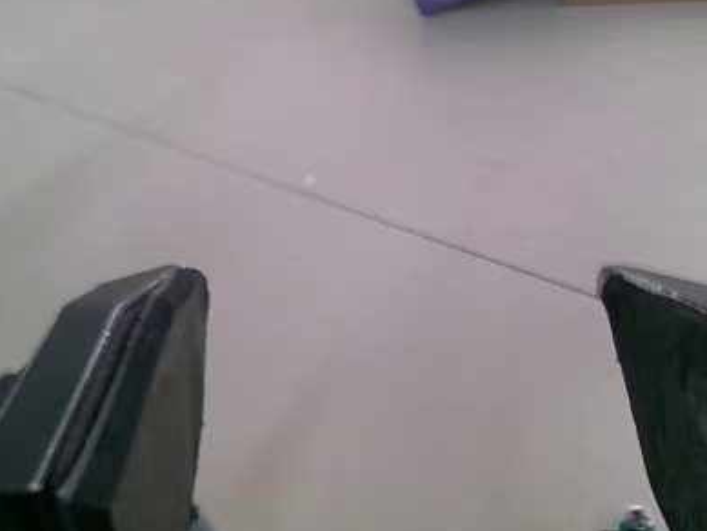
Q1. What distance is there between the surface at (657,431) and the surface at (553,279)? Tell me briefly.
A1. Around 18.1 centimetres, point to point.

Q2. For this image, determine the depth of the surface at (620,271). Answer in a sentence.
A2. It's about 9.7 centimetres away.

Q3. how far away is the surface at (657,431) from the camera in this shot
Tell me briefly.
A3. Maybe 8.6 centimetres.

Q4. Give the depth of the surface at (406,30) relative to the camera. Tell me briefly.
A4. 43.8 centimetres, roughly.

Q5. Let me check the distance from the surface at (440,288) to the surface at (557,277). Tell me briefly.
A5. About 4.2 centimetres.

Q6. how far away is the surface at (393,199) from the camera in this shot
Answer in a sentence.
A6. I'd say 31.0 centimetres.

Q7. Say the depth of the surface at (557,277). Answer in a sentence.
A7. I'd estimate 26.3 centimetres.

